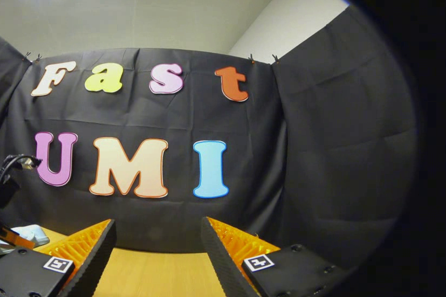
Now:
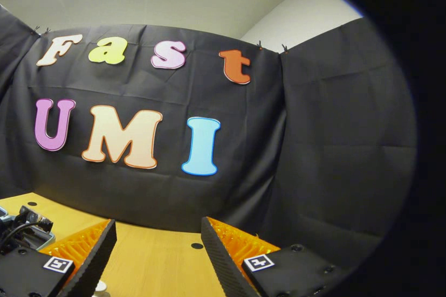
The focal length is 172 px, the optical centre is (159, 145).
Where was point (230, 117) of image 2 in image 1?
[234, 137]
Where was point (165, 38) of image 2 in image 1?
[160, 61]
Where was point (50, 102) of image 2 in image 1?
[50, 135]
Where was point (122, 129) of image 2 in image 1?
[129, 160]
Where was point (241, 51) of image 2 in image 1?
[235, 67]
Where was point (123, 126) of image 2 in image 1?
[129, 158]
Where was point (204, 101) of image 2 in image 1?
[207, 123]
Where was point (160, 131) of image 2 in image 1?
[168, 159]
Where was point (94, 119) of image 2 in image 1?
[98, 152]
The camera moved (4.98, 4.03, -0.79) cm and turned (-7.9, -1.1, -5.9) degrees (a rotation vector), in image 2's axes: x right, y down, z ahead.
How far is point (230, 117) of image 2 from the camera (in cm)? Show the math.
Match in image 1: (234, 137)
Lens distortion: too large to triangulate
Estimated depth: about 84.7 cm
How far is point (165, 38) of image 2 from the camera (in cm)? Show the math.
Match in image 1: (160, 61)
Lens distortion: too large to triangulate
Estimated depth: about 92.9 cm
